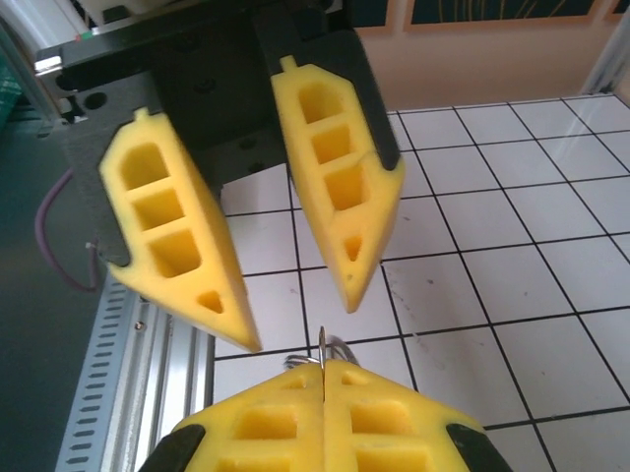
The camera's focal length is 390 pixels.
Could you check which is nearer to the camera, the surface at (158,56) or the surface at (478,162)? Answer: the surface at (158,56)
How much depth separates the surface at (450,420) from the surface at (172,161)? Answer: approx. 3.3 centimeters
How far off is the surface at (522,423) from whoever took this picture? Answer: approx. 36.0 centimeters
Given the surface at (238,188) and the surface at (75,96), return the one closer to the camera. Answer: the surface at (75,96)
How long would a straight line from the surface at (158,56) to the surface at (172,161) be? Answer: approx. 3.5 centimeters
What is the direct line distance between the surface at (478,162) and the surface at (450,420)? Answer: approx. 58.8 centimeters
